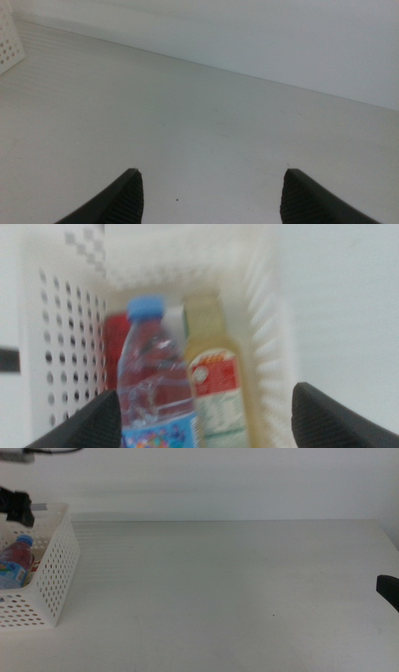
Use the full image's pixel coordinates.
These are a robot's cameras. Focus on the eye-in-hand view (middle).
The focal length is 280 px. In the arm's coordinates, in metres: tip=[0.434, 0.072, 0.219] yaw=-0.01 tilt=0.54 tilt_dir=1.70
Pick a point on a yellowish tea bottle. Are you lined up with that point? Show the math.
Yellowish tea bottle: at (214, 378)
Spot straight below the gripper: (218, 395)
Error right in the image ~ -0.002 m
Error up in the image ~ 0.014 m
Image right, in the arm's axes = (cos(yaw), sin(yaw)) = (cos(-0.01), sin(-0.01)) = (1.000, -0.010)
Image up, in the arm's axes = (-sin(yaw), cos(yaw)) = (0.010, 1.000)
Move = error right * image right + error up * image up = -0.002 * (1.000, -0.010) + 0.014 * (0.010, 1.000) = (-0.002, 0.014) m
Goal = tip + move = (0.434, 0.072) + (-0.002, 0.014) = (0.432, 0.086) m
Distance to move = sqrt((-0.002)**2 + 0.014**2) = 0.014 m
Lined up (within 0.02 m)? 0.014 < 0.02, so yes
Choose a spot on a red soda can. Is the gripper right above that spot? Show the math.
Red soda can: at (115, 339)
Spot straight below the gripper: (218, 395)
Error right in the image ~ -0.102 m
Error up in the image ~ 0.058 m
Image right, in the arm's axes = (cos(yaw), sin(yaw)) = (cos(-0.01), sin(-0.01)) = (1.000, -0.010)
Image up, in the arm's axes = (-sin(yaw), cos(yaw)) = (0.010, 1.000)
Move = error right * image right + error up * image up = -0.102 * (1.000, -0.010) + 0.058 * (0.010, 1.000) = (-0.101, 0.059) m
Goal = tip + move = (0.434, 0.072) + (-0.101, 0.059) = (0.333, 0.131) m
Distance to move = sqrt((-0.101)**2 + 0.059**2) = 0.117 m
Lined up (within 0.02 m)? 0.117 >= 0.02, so no
